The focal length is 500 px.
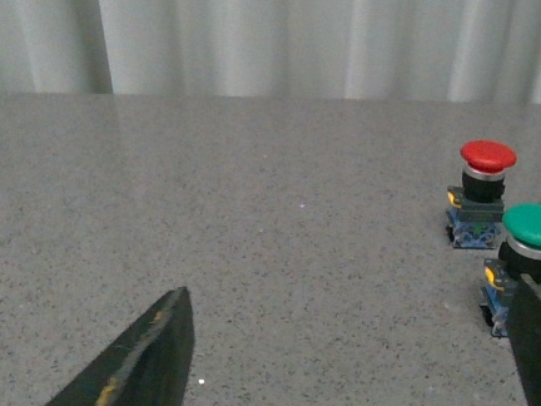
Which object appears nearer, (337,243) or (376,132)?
(337,243)

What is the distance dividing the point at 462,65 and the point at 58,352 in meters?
0.57

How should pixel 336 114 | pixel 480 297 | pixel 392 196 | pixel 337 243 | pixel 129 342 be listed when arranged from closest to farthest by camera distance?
1. pixel 129 342
2. pixel 480 297
3. pixel 337 243
4. pixel 392 196
5. pixel 336 114

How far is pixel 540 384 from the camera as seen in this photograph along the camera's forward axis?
8.6 centimetres

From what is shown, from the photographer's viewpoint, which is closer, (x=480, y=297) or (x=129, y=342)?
(x=129, y=342)

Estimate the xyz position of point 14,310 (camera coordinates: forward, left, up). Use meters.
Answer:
(0.327, 0.163, -0.068)

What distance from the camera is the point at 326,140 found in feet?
1.82

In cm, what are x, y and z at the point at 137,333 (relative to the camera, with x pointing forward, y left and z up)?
(8.3, 2.2, -2.1)

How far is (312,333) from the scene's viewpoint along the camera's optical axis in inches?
11.89

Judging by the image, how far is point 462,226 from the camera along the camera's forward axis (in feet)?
1.20

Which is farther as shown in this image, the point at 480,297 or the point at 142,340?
the point at 480,297

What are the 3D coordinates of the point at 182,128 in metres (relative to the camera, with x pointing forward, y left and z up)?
(0.593, 0.103, 0.088)

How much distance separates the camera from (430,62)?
65.3 centimetres

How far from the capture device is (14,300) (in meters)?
0.34

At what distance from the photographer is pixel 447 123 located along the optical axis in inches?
23.68

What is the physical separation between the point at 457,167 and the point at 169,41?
408 mm

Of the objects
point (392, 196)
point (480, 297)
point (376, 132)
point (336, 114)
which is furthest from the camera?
point (336, 114)

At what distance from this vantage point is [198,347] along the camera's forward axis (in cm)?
29.5

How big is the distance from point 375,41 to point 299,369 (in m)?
0.48

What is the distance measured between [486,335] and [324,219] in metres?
0.16

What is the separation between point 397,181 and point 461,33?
10.88 inches

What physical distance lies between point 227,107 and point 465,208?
0.38m

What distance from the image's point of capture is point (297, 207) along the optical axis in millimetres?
430
